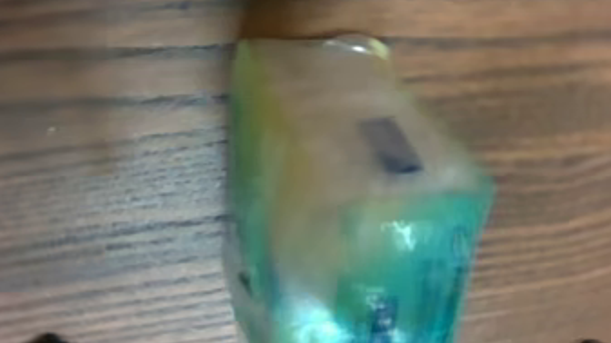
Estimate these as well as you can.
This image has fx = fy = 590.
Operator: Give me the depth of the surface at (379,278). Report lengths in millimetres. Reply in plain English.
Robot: The estimated depth of the surface at (379,278) from the camera is 77 millimetres.
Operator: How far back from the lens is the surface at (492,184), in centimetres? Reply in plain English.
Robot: Relative to the camera, the surface at (492,184) sits at a depth of 13.1 centimetres.
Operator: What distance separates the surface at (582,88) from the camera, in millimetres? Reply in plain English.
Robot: Measured from the camera, the surface at (582,88) is 121 millimetres away.
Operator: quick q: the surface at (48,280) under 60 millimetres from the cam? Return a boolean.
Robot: False
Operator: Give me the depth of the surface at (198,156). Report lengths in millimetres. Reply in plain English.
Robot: The depth of the surface at (198,156) is 117 millimetres.
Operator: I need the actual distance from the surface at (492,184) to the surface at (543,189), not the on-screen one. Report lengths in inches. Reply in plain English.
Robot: The estimated distance from the surface at (543,189) to the surface at (492,184) is 0.6 inches.
